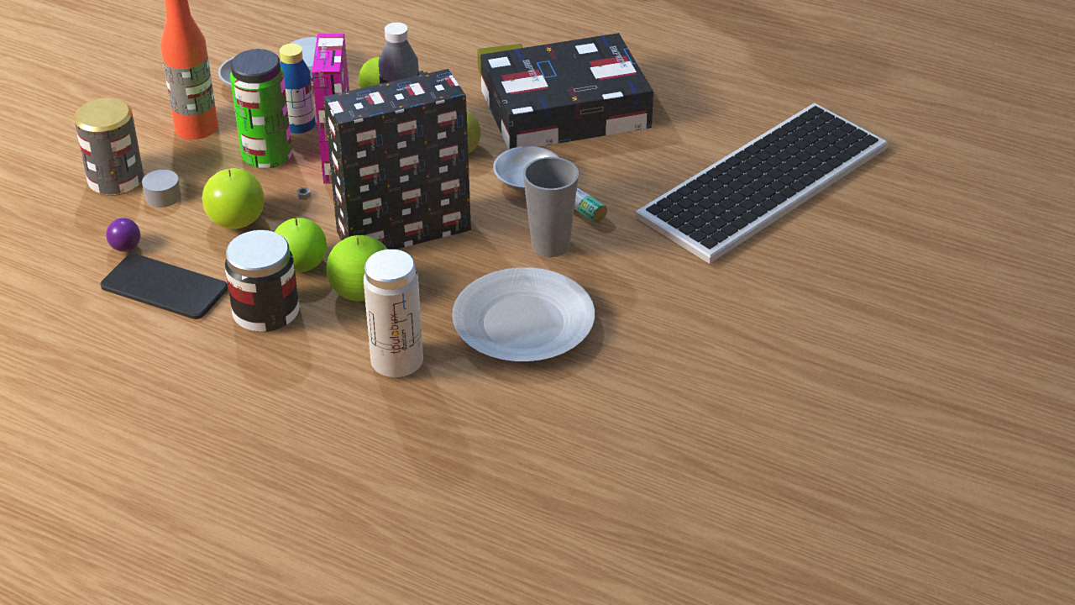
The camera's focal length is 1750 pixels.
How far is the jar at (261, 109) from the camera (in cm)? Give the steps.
Physical size ≈ 15.9 cm
Edge pixels: (253, 50), (269, 167)
Size in pixels = √((269 − 253)² + (167 − 50)²) = 118 px
Distance from the camera = focal length × physical size / size in pixels = 1750 × 15.9 / 118 = 235.8 cm
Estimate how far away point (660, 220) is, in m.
2.247
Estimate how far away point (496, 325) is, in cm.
210.9
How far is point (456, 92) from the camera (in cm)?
212.2
